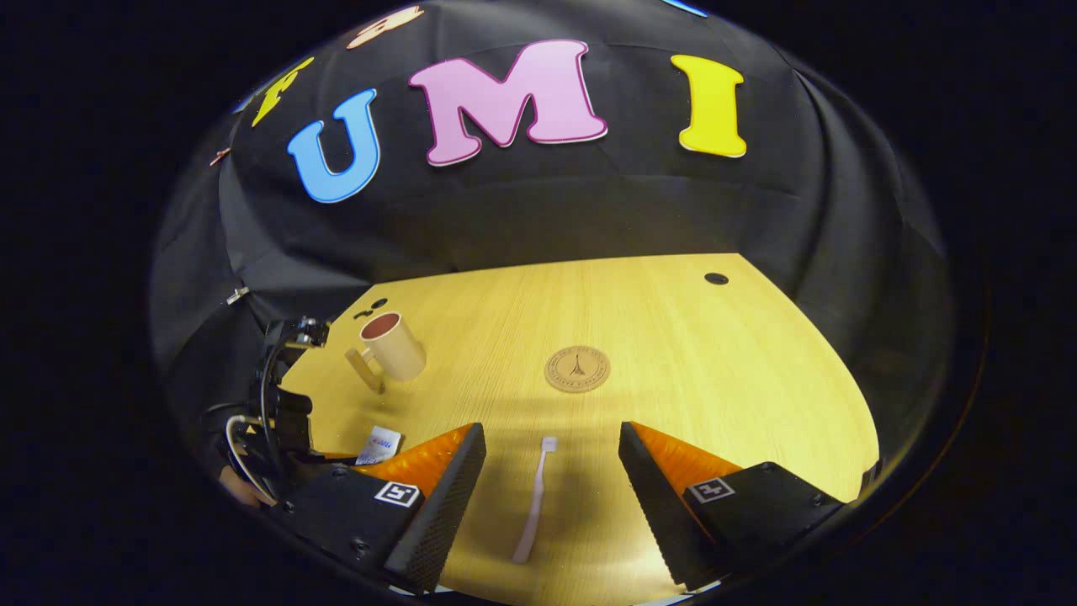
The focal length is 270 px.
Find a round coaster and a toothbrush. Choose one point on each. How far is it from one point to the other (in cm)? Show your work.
Round coaster: at (577, 369), depth ≈ 35.6 cm
Toothbrush: at (536, 501), depth ≈ 20.4 cm
Offset in the image plane ≈ 13.3 cm
Depth offset = 35.6 - 20.4 = 15.2 cm
Total distance = √(offset in the image plane² + depth offset²) = √(13.3² + 15.2²) = 20.2 cm
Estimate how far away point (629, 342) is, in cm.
38.2
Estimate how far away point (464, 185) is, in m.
0.502
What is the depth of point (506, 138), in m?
0.418
